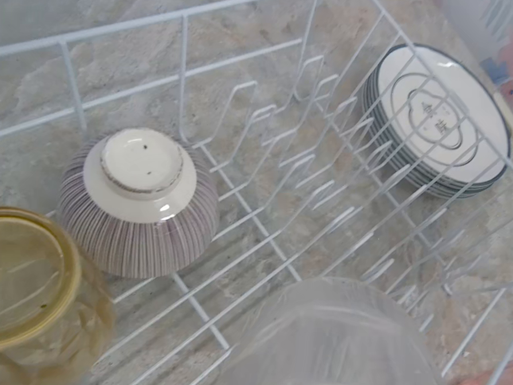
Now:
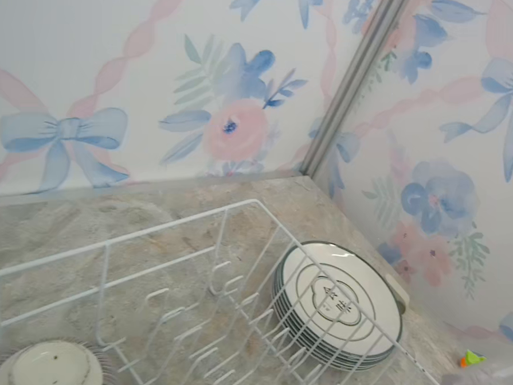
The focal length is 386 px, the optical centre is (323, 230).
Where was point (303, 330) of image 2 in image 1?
[400, 150]
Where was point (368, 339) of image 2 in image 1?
[472, 165]
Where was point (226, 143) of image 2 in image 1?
out of view
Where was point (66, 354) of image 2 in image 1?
[155, 144]
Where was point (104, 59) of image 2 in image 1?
out of view
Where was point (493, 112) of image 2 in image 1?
out of view
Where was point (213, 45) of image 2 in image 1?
out of view
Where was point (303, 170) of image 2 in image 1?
out of view
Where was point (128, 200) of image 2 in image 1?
out of view
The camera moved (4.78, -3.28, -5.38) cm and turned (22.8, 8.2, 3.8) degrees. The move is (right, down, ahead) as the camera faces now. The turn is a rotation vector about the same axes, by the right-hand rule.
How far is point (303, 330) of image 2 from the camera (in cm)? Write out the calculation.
In image 1: (400, 150)
Lens distortion: small, but non-square pixels can throw off triangulation
Depth ≈ 47.8 cm
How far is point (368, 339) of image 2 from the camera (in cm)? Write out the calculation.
In image 1: (472, 165)
Lens distortion: small, but non-square pixels can throw off triangulation
Depth ≈ 54.5 cm
